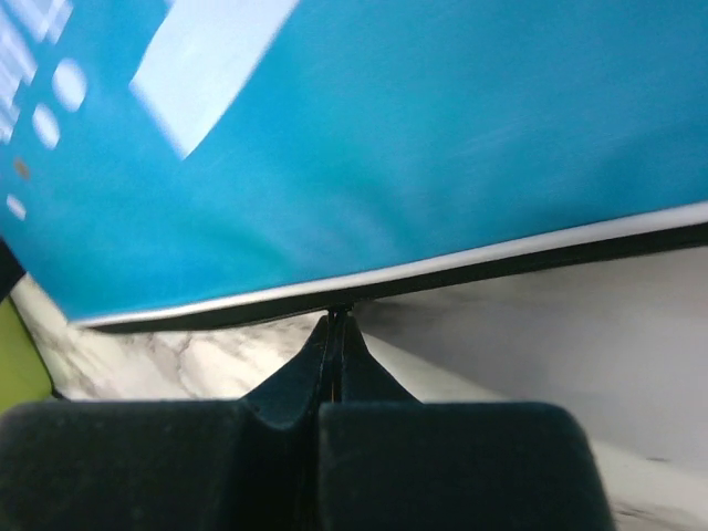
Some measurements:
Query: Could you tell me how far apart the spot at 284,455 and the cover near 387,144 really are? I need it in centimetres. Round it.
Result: 7 centimetres
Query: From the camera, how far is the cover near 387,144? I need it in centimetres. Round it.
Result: 10 centimetres
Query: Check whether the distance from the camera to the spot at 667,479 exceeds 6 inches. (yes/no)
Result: no
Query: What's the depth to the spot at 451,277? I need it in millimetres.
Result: 111 millimetres
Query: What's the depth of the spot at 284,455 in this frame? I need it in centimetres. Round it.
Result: 5 centimetres
